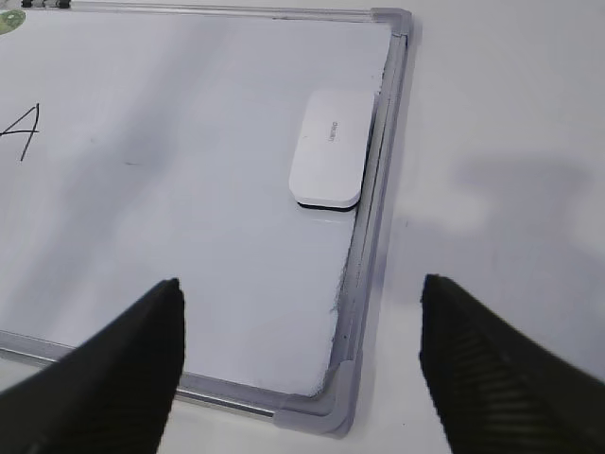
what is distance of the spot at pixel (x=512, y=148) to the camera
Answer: Around 438 millimeters
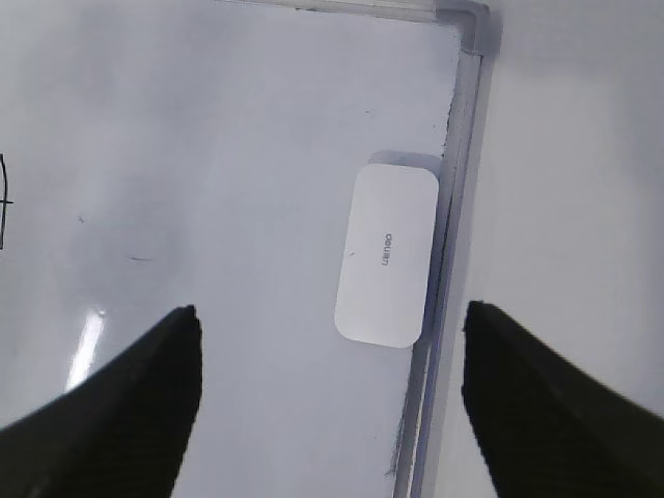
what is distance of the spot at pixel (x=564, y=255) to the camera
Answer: Around 390 millimeters
